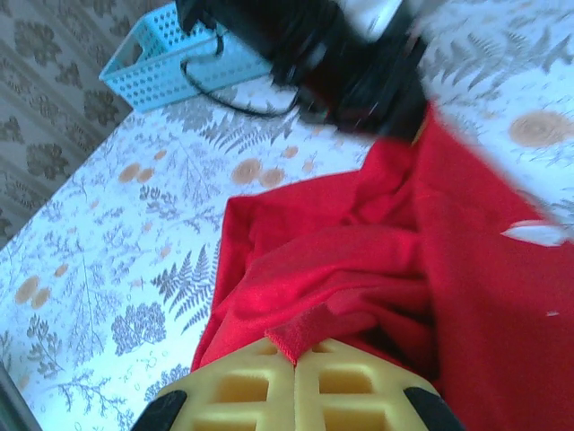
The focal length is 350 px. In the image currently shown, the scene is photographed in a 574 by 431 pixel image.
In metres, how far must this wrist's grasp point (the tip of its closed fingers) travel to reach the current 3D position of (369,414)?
0.037

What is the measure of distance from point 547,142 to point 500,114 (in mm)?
51

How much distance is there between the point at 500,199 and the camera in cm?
24.5

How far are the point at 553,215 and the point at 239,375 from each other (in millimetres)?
274

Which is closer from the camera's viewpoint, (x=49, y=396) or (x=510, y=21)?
(x=49, y=396)

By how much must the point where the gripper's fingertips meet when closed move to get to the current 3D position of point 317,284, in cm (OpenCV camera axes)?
(1.4, 0.0, 8.9)

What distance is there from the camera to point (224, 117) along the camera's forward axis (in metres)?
0.506

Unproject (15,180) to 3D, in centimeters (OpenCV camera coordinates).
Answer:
(-47.2, -6.1, 59.6)

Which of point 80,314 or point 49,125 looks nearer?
point 80,314

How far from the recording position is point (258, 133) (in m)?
0.452

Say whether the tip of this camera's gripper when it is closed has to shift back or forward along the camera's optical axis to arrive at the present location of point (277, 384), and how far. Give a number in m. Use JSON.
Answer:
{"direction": "back", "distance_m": 0.027}

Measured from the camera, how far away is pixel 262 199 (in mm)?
341

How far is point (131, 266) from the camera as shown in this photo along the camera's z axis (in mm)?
401

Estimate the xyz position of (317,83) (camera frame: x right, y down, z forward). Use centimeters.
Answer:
(1.7, -8.3, 22.1)

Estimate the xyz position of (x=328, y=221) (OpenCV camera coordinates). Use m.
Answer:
(0.033, 0.005, 0.296)

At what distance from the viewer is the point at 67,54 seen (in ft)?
2.017

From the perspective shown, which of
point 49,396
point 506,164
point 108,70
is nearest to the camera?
point 506,164

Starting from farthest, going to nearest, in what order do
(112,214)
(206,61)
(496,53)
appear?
(206,61) > (112,214) > (496,53)

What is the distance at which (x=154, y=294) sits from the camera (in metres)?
0.361

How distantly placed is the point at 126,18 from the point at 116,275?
0.545 m

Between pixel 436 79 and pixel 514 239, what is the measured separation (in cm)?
22.8

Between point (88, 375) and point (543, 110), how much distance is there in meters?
0.486

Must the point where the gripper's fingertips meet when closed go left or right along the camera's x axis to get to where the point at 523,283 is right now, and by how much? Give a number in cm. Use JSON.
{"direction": "right", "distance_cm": 13.3}

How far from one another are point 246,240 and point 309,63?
173mm

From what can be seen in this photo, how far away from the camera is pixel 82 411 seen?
313 mm

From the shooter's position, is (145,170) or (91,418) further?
(145,170)

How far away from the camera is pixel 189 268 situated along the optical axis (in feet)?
1.187
